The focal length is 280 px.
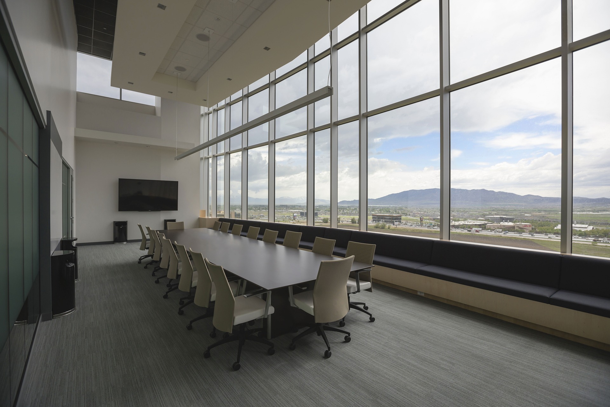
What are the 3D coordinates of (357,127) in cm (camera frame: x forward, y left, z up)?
(671, -125, 178)

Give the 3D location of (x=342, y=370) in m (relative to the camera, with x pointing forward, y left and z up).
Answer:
(2.60, -0.34, -1.53)

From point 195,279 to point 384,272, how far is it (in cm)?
325

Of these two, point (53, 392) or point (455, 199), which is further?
point (455, 199)

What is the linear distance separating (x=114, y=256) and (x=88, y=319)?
487 centimetres

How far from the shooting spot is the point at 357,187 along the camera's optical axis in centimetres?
677

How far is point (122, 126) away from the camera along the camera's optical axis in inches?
405

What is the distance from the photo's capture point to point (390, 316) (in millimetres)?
3836

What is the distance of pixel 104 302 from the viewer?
4.35 meters

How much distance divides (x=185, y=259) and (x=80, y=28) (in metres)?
7.78

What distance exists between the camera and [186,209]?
1191cm

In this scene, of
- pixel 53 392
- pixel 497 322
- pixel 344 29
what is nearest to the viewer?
pixel 53 392

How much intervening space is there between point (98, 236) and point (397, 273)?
1028 centimetres

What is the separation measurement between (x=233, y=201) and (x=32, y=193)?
8.44m

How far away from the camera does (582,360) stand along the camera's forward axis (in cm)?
279

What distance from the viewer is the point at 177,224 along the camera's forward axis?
8.73 metres

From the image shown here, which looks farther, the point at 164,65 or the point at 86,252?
the point at 86,252

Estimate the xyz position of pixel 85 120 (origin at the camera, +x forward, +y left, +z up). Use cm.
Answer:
(966, 746, 283)

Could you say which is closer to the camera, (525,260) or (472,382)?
(472,382)

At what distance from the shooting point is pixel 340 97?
7.14m

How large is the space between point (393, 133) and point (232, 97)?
745cm

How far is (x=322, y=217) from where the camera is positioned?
7.70m

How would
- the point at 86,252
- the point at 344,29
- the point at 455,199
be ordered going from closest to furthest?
the point at 455,199 < the point at 344,29 < the point at 86,252
